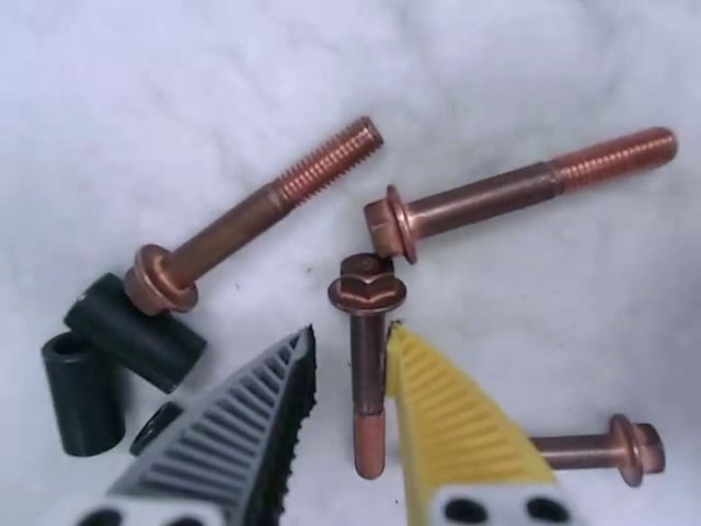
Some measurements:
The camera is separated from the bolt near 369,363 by 0.14 m.
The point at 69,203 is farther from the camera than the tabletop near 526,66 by 0.02 m.
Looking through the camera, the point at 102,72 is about 0.13 m away.
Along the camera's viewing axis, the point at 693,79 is 0.12 m out.
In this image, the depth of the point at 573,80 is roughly 0.13 m.
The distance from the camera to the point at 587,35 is 0.12 m.
